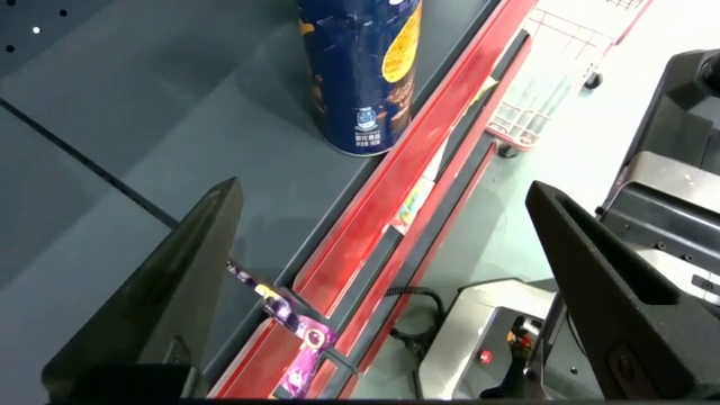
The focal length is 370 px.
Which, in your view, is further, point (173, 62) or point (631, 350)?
point (173, 62)

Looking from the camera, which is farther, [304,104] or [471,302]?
[471,302]

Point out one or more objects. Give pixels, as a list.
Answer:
- wire cart (564,45)

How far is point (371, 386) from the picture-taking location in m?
1.015

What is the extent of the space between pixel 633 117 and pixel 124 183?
171.8 centimetres

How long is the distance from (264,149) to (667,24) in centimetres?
212.0

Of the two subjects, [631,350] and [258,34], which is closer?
[631,350]

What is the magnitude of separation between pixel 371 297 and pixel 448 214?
1.898ft

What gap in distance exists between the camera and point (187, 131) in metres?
0.274

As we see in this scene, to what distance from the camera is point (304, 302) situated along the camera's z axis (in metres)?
0.224

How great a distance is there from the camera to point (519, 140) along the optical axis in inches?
50.65

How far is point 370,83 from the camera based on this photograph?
204 millimetres

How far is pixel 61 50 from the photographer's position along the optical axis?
1.021 feet

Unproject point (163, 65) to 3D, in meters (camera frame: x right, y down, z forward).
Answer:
(-0.160, -0.119, 0.302)

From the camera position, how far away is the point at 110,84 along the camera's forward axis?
29.4cm

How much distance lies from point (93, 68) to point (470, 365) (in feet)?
2.907

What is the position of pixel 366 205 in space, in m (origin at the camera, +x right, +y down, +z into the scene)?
(0.005, -0.003, 0.250)

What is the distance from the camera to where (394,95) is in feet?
0.717
